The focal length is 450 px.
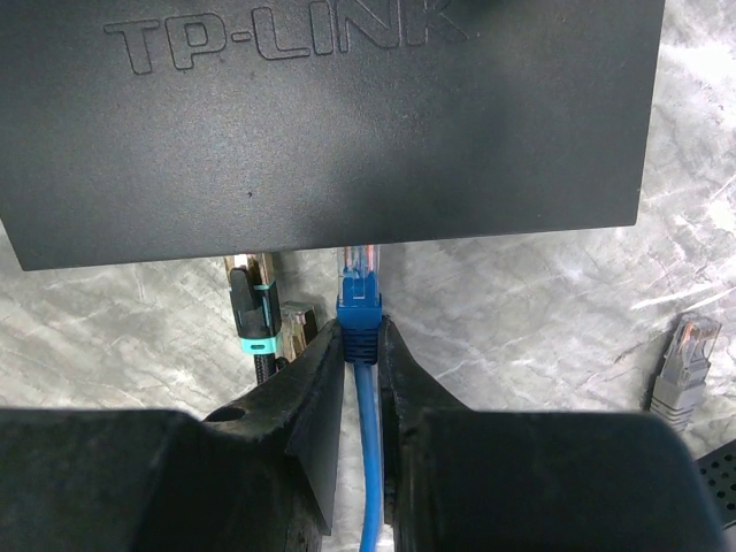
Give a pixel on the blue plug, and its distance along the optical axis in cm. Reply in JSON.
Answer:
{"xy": [358, 301], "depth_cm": 13.2}

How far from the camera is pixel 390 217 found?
11.0 centimetres

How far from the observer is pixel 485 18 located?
0.307ft

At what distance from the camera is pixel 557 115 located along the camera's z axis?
3.96 inches

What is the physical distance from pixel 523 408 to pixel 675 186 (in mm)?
87

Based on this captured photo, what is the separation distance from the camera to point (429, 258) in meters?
0.141

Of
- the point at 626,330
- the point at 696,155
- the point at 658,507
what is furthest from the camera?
the point at 626,330

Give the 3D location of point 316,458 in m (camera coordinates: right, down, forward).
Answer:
(-0.011, 0.034, 0.082)

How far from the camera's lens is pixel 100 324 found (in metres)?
0.154

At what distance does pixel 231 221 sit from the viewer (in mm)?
110

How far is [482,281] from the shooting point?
14.3cm

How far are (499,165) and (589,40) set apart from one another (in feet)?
0.101

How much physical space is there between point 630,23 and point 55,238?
0.467ft

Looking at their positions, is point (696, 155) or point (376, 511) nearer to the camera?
point (696, 155)

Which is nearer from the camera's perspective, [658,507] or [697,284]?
[658,507]

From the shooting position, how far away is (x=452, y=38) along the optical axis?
9.5 cm

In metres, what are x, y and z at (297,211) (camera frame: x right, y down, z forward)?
(-0.019, -0.015, 0.109)

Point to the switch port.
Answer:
(357, 246)

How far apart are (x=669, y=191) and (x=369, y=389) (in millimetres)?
107
